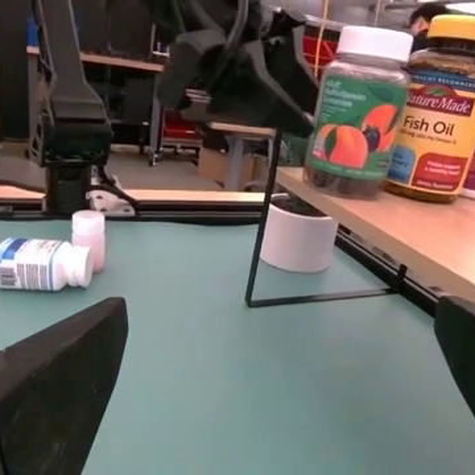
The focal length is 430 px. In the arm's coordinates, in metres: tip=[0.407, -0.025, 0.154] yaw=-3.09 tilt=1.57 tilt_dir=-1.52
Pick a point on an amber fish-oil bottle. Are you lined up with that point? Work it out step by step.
Amber fish-oil bottle: at (453, 107)
Spot straight below the gripper: below the image
Gap right in the image ≈ 0.140 m
Gap up in the image ≈ 0.226 m
Image right, in the arm's axes = (cos(yaw), sin(yaw)) = (cos(-3.09), sin(-3.09)) = (-0.999, -0.052)
Image up, in the arm's axes = (-sin(yaw), cos(yaw)) = (0.052, -0.999)
Move = gap right · image right + gap up · image up = 0.140 · (-0.999, -0.052) + 0.226 · (0.052, -0.999) = (-0.128, -0.233) m
Target = tip + move = (0.407, -0.025) + (-0.128, -0.233) = (0.279, -0.258) m
Distance to move = √((-0.128)² + (-0.233)²) = 0.266 m
Lined up (within 0.02 m)? 0.266 ≥ 0.02, so no
